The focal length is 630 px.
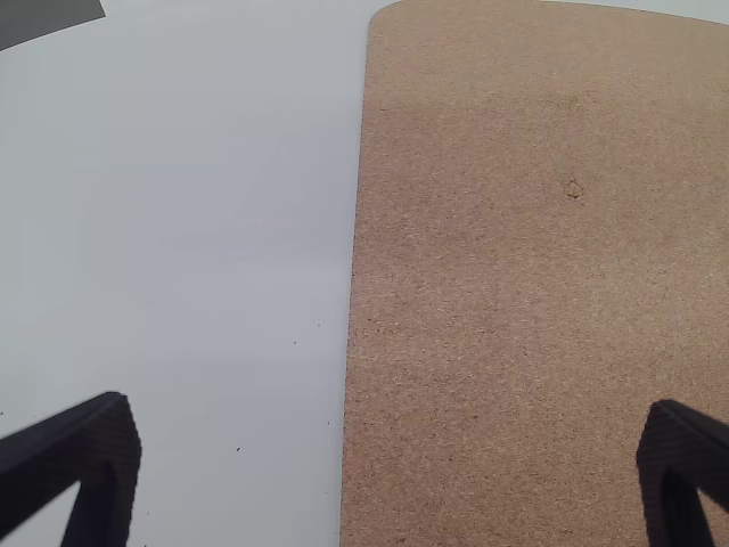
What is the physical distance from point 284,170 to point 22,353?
0.20m

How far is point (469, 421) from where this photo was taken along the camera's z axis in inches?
10.99

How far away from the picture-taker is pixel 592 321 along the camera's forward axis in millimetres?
299

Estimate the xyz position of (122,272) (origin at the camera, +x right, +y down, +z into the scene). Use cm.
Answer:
(-15.6, -0.7, 33.3)

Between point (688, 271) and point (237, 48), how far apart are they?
340 mm

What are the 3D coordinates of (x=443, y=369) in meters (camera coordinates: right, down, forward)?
(0.024, 0.040, 0.292)

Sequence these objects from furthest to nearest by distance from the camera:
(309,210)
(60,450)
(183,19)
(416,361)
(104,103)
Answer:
(183,19) → (104,103) → (309,210) → (416,361) → (60,450)

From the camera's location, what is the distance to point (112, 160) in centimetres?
37.6

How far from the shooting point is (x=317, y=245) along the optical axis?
332mm

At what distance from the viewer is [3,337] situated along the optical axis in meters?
0.32

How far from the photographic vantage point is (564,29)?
1.340 feet

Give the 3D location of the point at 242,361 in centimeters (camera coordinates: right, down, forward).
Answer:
(-7.5, 3.8, 30.3)

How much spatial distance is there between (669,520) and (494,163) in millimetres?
286

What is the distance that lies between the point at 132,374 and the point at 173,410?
3.3cm

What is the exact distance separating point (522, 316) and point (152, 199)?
227 mm

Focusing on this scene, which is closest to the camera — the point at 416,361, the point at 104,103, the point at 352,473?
the point at 352,473

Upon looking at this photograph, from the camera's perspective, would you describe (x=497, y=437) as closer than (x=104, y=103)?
Yes

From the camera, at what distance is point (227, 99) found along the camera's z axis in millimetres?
392

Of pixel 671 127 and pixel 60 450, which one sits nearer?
pixel 60 450

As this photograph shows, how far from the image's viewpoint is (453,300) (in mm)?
309

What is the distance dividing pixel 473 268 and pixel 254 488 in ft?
0.50

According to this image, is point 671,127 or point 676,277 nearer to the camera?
point 676,277

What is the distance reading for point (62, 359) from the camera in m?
0.31
